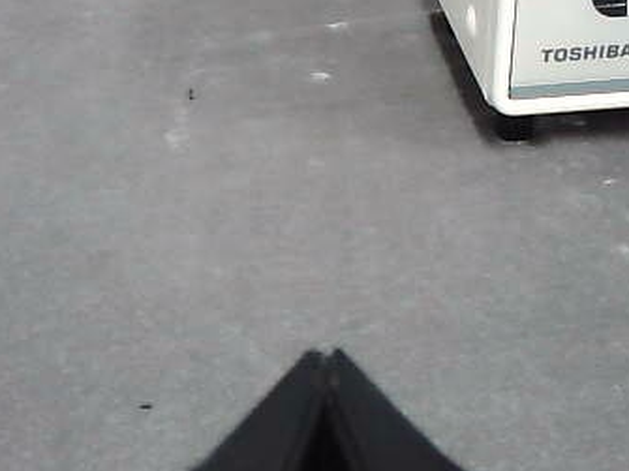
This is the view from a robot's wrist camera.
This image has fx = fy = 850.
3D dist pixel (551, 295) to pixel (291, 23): 30.9 cm
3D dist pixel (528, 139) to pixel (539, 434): 19.1 cm
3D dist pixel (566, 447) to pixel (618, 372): 4.0 cm
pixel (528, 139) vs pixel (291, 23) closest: Pixel (528, 139)
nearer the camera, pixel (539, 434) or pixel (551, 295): Pixel (539, 434)
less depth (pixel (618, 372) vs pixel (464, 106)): Pixel (618, 372)
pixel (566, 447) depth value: 26.3 cm
